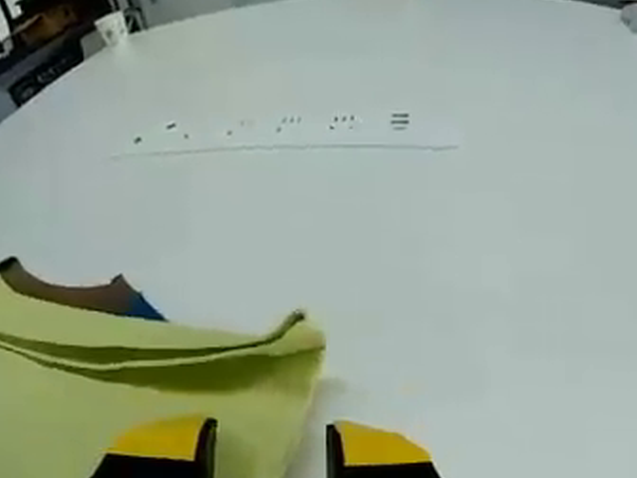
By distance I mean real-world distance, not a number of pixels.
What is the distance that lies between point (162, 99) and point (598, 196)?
0.429 metres

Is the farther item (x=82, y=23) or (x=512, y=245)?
(x=82, y=23)

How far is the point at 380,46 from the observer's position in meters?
0.425

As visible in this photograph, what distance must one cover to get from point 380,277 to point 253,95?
0.256 meters

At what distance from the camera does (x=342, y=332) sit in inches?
6.65

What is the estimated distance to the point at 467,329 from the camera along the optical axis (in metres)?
0.161

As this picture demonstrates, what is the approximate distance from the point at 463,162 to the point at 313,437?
18.8cm

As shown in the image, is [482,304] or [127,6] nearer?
[482,304]

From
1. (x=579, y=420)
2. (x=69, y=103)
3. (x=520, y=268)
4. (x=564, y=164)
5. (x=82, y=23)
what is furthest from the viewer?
(x=82, y=23)

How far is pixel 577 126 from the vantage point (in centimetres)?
26.0

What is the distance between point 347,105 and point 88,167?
0.243m

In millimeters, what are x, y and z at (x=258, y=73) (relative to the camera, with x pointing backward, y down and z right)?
(-416, -185, -62)

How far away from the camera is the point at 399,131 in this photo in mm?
280

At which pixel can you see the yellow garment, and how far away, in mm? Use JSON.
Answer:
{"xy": [74, 403], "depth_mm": 147}

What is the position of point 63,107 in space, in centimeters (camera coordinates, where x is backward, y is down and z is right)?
(-51.3, -21.2, -39.3)

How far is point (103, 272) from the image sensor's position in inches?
8.59

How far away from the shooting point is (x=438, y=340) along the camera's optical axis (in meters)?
0.159

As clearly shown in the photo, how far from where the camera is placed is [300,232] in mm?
218
